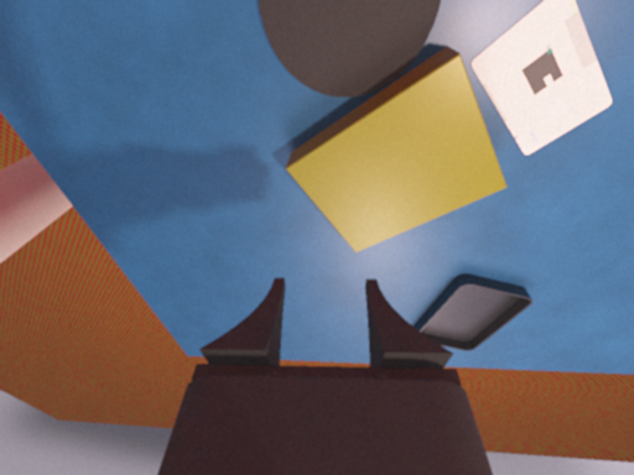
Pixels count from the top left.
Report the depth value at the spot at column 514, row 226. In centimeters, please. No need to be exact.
Around 26 cm.
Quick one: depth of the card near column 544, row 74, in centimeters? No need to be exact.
Approximately 18 cm.
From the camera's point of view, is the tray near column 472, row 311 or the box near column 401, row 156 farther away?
The tray is further.
